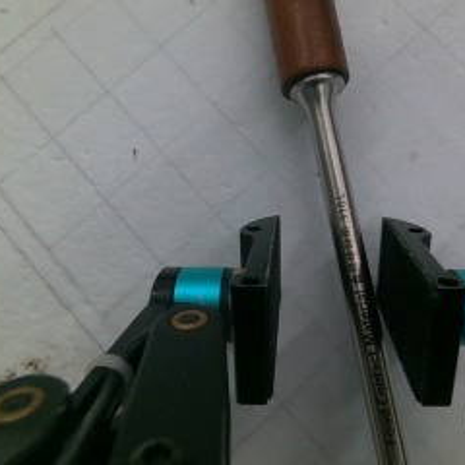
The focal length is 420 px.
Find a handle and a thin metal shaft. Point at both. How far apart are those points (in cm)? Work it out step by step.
Handle: at (303, 22), depth: about 10.2 cm
Thin metal shaft: at (314, 92), depth: about 10.2 cm
Offset across the image: about 1.7 cm
Depth offset = 10.2 - 10.2 = 0.0 cm
Straight-line distance = sqrt(offset across the image^2 + depth offset^2) = sqrt(1.7^2 + 0.0^2) = 1.7 cm
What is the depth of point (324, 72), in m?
0.101
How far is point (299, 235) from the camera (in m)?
0.114
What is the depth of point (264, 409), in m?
0.108
